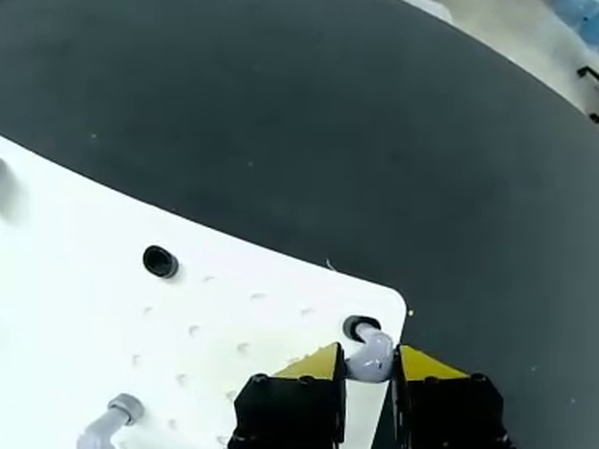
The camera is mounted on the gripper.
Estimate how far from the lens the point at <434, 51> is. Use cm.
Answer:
around 18.3 centimetres
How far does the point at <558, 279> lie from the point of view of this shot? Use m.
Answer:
around 0.157 metres
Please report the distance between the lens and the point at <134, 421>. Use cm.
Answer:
around 10.2 centimetres
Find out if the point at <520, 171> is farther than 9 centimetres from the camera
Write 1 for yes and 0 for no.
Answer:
1
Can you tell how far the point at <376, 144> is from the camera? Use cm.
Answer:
around 15.9 centimetres
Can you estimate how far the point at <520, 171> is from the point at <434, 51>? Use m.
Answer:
around 0.095 metres
